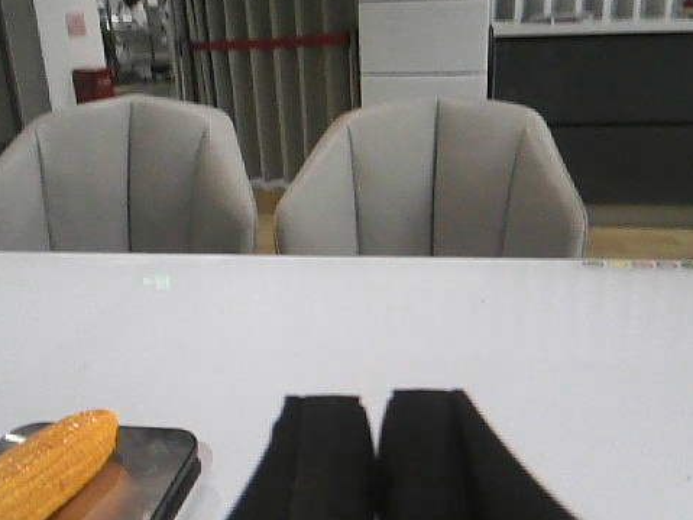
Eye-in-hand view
* **the spot at (466, 412) depth value (cm):** 11.0
* **camera range to the spot at (659, 468) (cm):** 49.3
* **the spot at (447, 406) camera distance (cm):** 11.3
* **the spot at (139, 374) → the spot at (466, 412) length (cm):** 58.0
* **range the spot at (120, 157) to the spot at (264, 315) (cm):** 64.0
